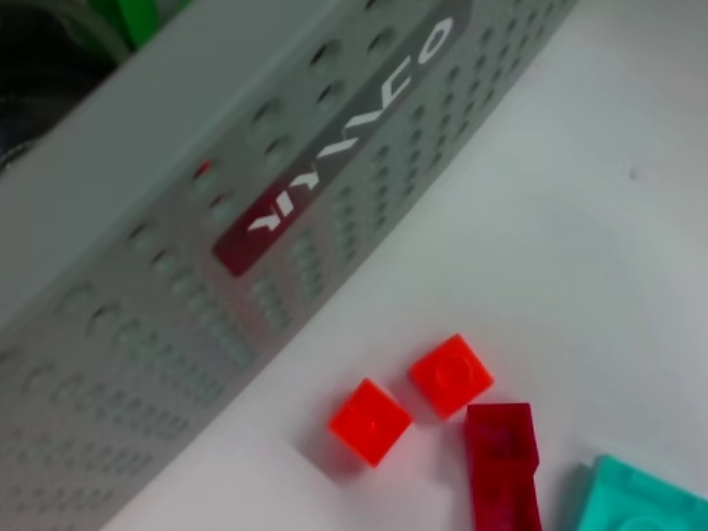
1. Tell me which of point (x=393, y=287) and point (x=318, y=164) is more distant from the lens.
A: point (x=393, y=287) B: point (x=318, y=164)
A
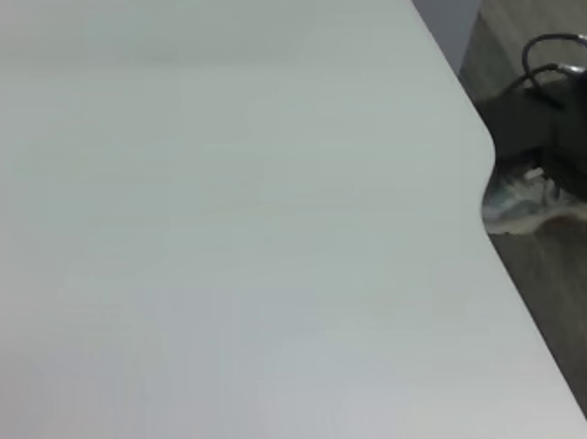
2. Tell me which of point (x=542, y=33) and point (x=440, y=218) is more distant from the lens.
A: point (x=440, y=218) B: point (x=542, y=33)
B
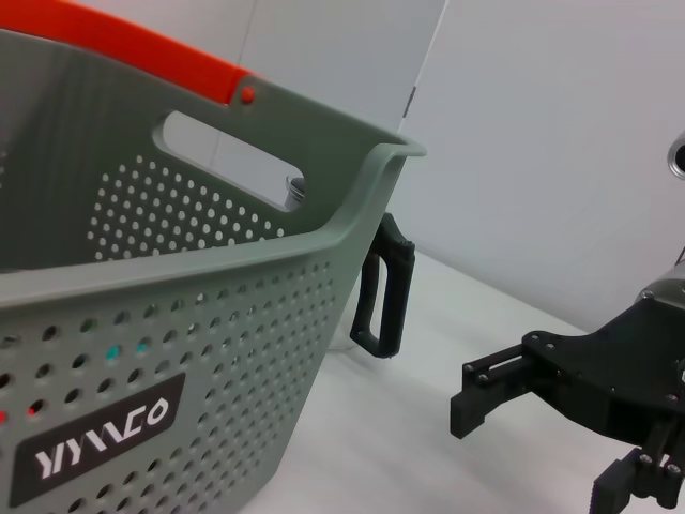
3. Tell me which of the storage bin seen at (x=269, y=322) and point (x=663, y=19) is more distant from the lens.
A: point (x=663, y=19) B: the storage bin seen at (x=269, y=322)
A
